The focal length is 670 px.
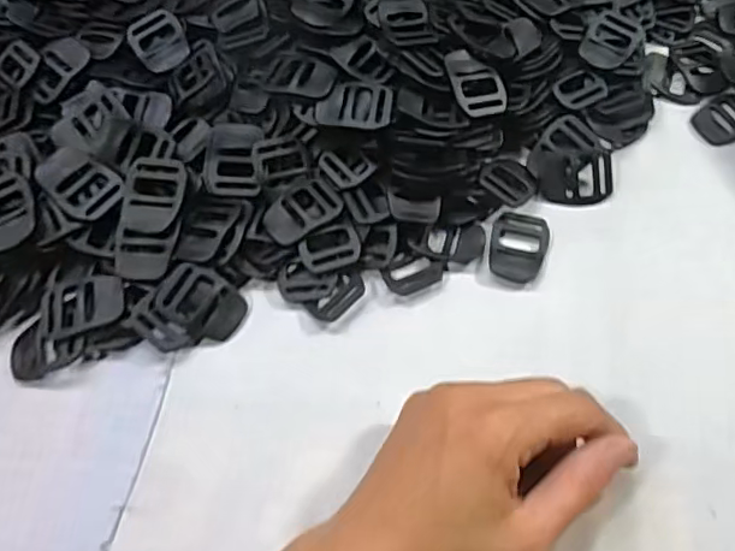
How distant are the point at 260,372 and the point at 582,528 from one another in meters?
0.158

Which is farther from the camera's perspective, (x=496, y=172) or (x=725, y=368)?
(x=496, y=172)

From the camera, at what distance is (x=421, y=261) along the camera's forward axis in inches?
13.44

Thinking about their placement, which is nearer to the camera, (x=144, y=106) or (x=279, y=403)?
(x=279, y=403)

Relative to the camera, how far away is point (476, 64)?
338 mm

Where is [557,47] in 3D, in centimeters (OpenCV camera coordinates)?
(10.7, -12.9, 36.3)

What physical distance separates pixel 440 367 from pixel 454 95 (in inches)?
5.32

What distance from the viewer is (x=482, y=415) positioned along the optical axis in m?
0.249

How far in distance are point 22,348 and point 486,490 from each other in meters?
0.230

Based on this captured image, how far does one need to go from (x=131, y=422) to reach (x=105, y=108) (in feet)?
0.527

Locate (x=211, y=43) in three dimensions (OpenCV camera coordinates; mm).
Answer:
(-85, -127, 370)

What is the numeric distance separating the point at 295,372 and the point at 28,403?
0.399 feet

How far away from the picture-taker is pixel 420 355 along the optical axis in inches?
12.68

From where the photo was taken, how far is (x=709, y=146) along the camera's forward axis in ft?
1.167

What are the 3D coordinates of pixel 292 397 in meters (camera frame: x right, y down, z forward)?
(-0.033, 0.055, 0.319)

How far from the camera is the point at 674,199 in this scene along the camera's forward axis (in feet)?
1.132

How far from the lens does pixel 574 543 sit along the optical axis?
0.281 metres

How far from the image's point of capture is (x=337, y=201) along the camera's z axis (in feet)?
1.127

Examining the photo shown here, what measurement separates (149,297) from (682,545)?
0.846 ft

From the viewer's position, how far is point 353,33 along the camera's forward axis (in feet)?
1.162

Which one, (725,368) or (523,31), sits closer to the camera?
(725,368)
